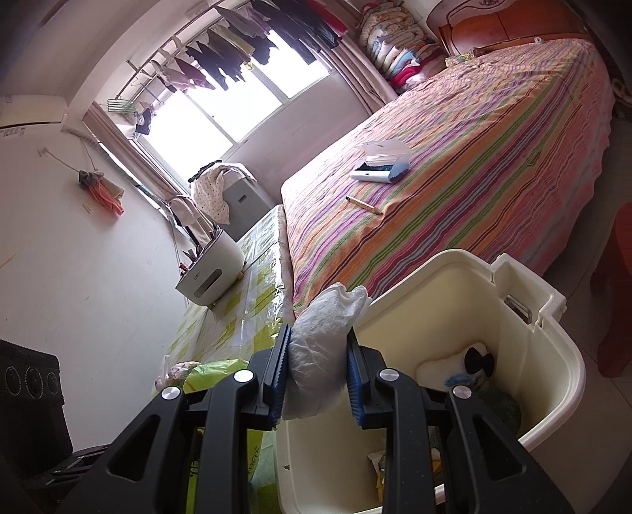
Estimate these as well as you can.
camera range to the crumpled white tissue wad at (324, 340) (millimeters)	102
range offset the spot at (382, 159) behind the spot at (437, 210) (millimeters)	102
camera-to-spot at (379, 130) distance (millimeters)	810
the spot at (132, 179) camera depth (millimeters)	1376
the spot at (214, 328) distance from lens (millimeters)	505
the spot at (379, 130) / the spot at (508, 291) distance (millimeters)	878
